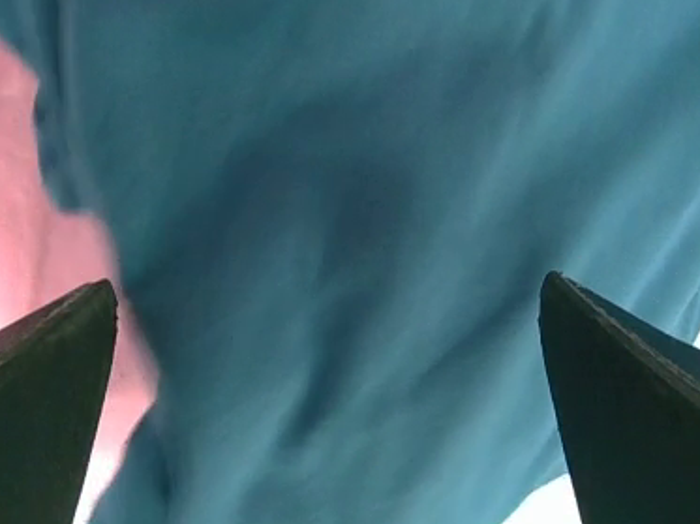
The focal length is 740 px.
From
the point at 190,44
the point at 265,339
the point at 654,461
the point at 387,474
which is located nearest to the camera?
the point at 654,461

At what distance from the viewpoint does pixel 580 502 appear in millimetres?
129

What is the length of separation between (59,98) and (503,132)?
0.108 m

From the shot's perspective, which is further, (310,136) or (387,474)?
(387,474)

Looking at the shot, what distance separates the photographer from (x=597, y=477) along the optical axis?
0.120m

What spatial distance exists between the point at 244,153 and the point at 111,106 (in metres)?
0.031

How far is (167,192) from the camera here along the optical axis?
0.548 feet

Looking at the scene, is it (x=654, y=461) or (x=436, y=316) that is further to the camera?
(x=436, y=316)

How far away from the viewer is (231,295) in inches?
7.01

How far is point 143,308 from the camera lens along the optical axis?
0.174m

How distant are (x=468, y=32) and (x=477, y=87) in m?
0.014

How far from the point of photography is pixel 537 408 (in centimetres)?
22.6

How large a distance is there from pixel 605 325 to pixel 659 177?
0.110 metres

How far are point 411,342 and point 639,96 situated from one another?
0.090m

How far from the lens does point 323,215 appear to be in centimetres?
18.0

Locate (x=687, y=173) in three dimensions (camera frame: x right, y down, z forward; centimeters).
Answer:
(9.7, -2.5, 21.0)

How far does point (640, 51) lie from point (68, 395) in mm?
162

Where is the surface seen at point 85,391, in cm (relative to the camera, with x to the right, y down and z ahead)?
(-4.7, 2.3, 13.0)

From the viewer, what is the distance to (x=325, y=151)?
176 mm

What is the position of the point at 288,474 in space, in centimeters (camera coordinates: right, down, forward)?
(-1.7, 5.7, 20.2)

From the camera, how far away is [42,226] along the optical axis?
0.184 metres

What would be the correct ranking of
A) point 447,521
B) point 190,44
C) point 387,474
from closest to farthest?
point 190,44 < point 387,474 < point 447,521
